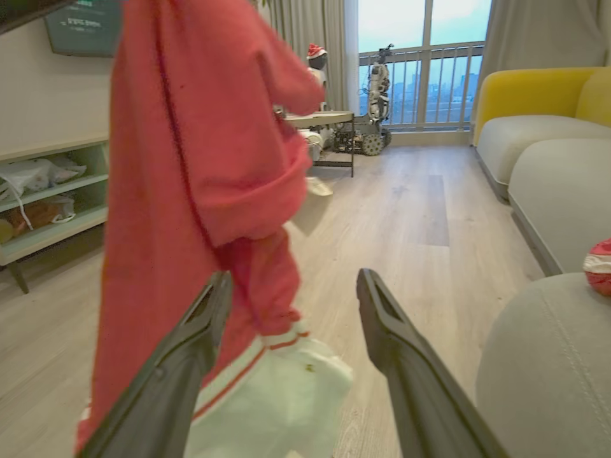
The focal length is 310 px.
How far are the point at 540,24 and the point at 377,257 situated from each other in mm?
2902

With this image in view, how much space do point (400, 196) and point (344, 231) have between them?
620mm

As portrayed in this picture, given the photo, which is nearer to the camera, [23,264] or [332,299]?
[332,299]

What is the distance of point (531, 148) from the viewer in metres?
1.400

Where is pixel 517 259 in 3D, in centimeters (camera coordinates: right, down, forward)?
(76.9, 11.3, 118.6)

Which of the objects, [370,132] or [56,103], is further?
[370,132]

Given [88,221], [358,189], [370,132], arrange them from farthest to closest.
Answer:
[370,132] → [358,189] → [88,221]

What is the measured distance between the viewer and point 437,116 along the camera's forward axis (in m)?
3.585

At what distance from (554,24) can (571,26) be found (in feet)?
0.411

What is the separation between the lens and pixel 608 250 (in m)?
0.372

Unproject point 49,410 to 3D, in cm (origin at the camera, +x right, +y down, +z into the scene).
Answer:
(-59.2, 42.3, 69.9)

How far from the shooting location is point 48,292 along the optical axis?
1.191m

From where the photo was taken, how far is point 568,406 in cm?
30.0

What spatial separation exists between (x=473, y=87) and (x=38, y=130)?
369.2 cm

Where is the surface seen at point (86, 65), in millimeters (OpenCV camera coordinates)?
(-1213, -911, 1695)

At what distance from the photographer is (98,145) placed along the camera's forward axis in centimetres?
140.6

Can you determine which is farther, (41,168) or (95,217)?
(95,217)

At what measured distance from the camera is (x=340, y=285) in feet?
3.618

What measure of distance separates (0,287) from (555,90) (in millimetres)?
3404

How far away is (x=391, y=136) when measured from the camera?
11.582 feet

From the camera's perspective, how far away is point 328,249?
135.3 cm

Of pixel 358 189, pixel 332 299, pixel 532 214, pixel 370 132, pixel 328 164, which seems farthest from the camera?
pixel 370 132

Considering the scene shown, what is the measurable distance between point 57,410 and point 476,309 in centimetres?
110.9
